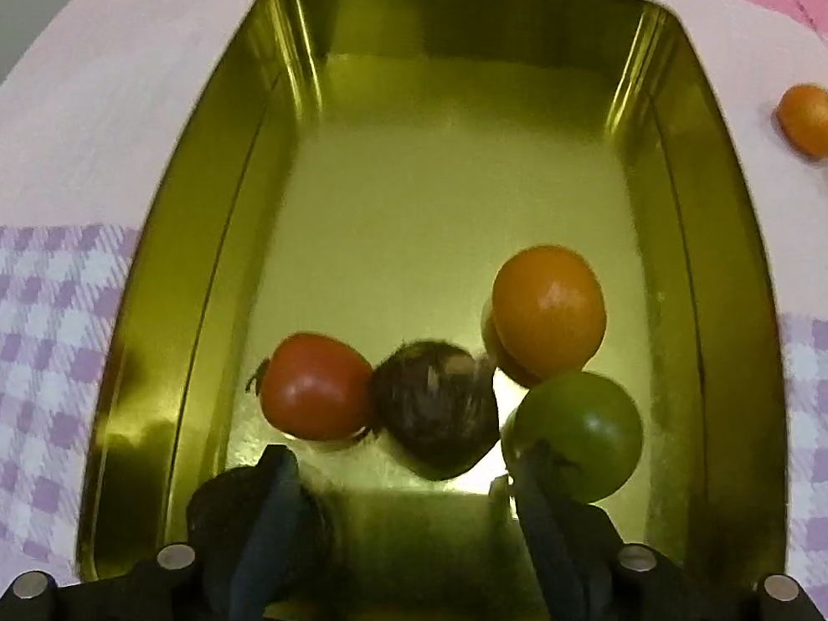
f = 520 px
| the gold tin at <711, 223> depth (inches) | 6 |
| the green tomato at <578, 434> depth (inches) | 5 |
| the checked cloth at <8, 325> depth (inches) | 7 |
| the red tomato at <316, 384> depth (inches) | 5 |
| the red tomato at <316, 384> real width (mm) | 31 |
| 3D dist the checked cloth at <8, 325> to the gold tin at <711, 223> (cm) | 28 |
